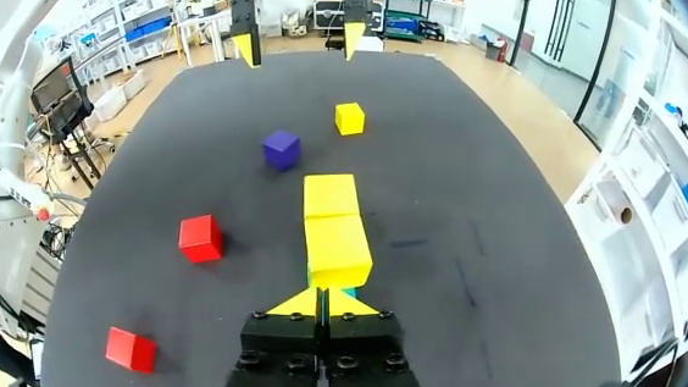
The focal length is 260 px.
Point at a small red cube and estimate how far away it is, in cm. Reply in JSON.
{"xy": [200, 235], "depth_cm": 19.6}
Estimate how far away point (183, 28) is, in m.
1.514
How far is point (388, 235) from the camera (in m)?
0.234
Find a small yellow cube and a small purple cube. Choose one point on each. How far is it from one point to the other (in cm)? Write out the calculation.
Small yellow cube: at (328, 194), depth ≈ 14.7 cm
Small purple cube: at (282, 145), depth ≈ 27.1 cm
Difference across the image ≈ 7.3 cm
Depth difference = 27.1 - 14.7 = 12.4 cm
Distance = √(difference across the image² + depth difference²) = √(7.3² + 12.4²) = 14.4 cm
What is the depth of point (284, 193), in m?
0.266
